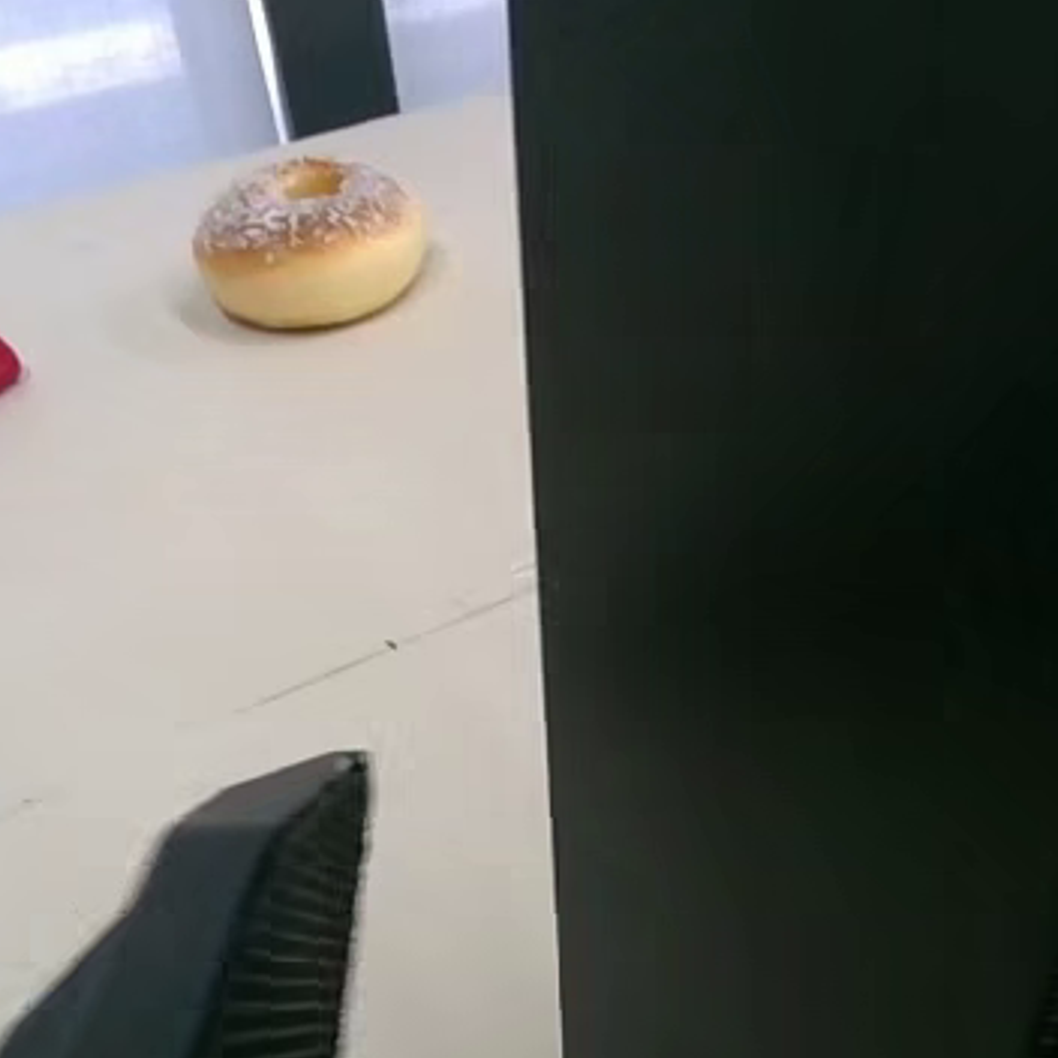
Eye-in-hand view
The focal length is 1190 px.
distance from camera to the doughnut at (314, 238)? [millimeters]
385 millimeters.
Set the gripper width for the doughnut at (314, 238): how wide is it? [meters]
0.078 meters.
